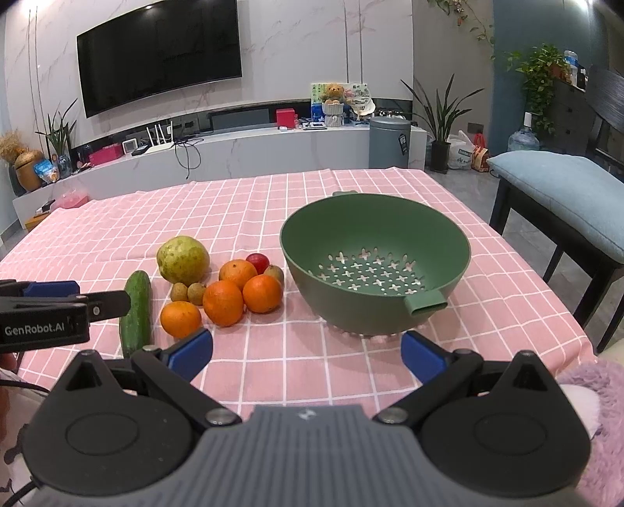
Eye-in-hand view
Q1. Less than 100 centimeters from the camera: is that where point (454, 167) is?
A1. nope

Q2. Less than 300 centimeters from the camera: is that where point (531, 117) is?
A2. yep

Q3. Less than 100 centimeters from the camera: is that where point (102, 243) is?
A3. yep

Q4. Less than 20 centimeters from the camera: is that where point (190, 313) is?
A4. nope

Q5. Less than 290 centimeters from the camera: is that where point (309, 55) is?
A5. yep

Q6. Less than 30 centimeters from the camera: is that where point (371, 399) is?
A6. yep

